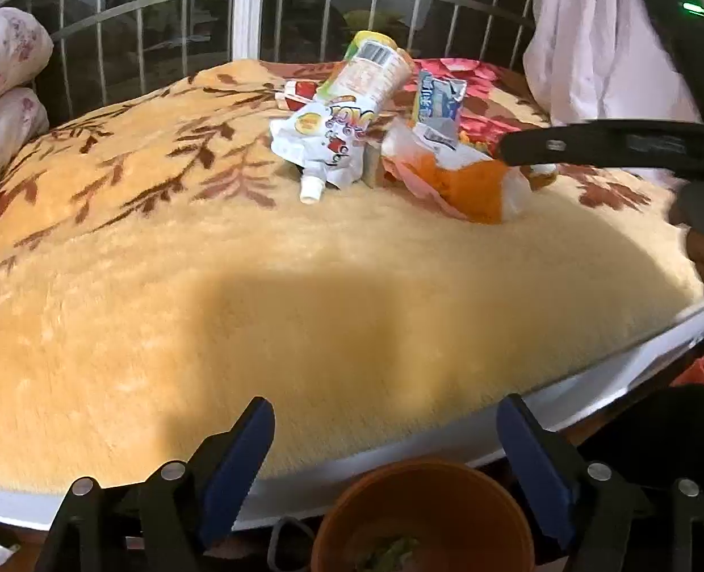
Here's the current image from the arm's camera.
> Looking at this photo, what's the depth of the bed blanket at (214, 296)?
163 mm
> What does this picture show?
A gripper camera looks over a yellow, fuzzy surface with a leafy pattern, where several empty-looking packages and wrappers lie near a barred window, with a brown bin below.
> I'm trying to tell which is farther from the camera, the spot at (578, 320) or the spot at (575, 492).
the spot at (578, 320)
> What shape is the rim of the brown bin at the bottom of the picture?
The rim of the bin is round.
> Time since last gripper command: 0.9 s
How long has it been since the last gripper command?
It has been 0.9 s since the last gripper command.
